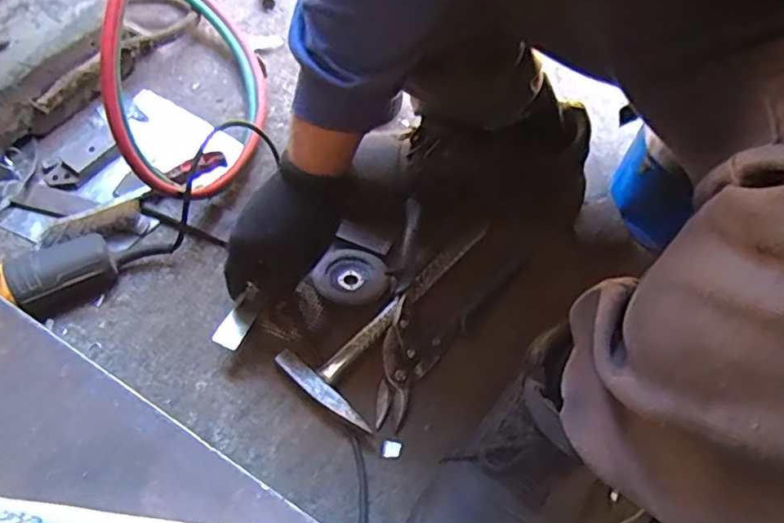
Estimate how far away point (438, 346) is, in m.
0.577
